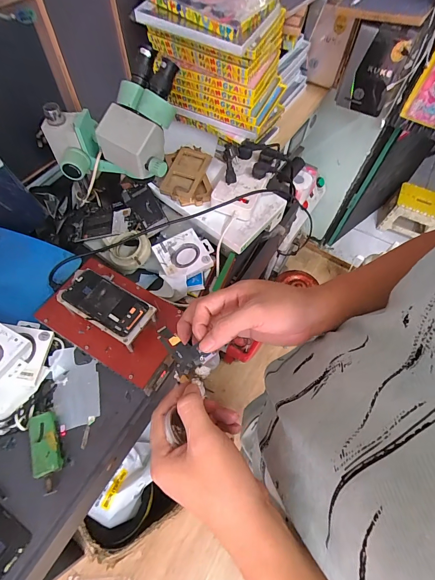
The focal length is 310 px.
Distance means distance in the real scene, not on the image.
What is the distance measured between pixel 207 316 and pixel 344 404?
0.158 m

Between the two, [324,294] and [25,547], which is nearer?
[324,294]

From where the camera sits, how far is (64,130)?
0.624m

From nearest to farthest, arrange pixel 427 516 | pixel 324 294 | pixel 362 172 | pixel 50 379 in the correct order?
pixel 427 516 → pixel 324 294 → pixel 50 379 → pixel 362 172

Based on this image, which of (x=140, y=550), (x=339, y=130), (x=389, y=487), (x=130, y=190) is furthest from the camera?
(x=339, y=130)

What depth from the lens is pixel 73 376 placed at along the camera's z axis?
0.616 metres

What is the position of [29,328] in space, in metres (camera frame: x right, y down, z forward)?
(-0.369, 0.076, 0.610)

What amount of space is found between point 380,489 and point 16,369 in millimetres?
595

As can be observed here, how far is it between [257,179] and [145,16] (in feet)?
1.488

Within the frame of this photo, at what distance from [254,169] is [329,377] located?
0.578 meters

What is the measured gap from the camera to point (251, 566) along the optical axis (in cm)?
23.0

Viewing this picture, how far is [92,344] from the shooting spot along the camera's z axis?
57.0 cm

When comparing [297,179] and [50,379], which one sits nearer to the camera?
[50,379]

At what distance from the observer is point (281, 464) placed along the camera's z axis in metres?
0.293

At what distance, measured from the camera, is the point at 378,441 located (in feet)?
0.626

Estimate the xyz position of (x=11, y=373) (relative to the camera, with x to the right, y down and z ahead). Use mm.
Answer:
(-367, 149, 554)

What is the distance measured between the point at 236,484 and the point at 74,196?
76.1cm

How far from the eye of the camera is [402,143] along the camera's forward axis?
1.323 metres

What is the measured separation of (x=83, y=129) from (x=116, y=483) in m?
0.959

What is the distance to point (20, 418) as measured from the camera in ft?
1.788

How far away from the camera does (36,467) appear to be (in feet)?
1.681

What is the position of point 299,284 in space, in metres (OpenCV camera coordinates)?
(0.366, -0.025, 1.381)

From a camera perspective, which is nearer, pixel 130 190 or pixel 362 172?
pixel 130 190
